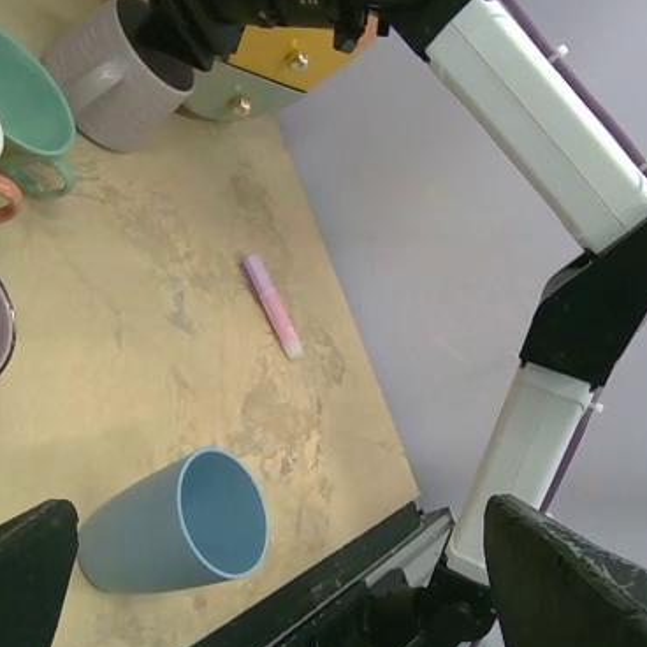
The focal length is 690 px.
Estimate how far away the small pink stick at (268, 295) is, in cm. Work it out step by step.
Real span ≈ 11.8 cm
Endpoints: (248, 255), (299, 356)
Apparent span = √((299 - 248)² + (356 - 255)²) = 113 px
Distance from the camera = focal length × real span / apparent span = 690 × 11.8 / 113 = 72.1 cm
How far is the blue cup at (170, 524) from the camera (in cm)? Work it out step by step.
Real span ≈ 6.8 cm
Endpoints: (160, 470), (182, 587)
Apparent span = √((182 - 160)² + (587 - 470)²) = 119 px
Distance from the camera = focal length × real span / apparent span = 690 × 6.8 / 119 = 39.4 cm
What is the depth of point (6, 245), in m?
0.47
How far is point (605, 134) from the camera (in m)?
0.44
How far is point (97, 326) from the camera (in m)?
0.52
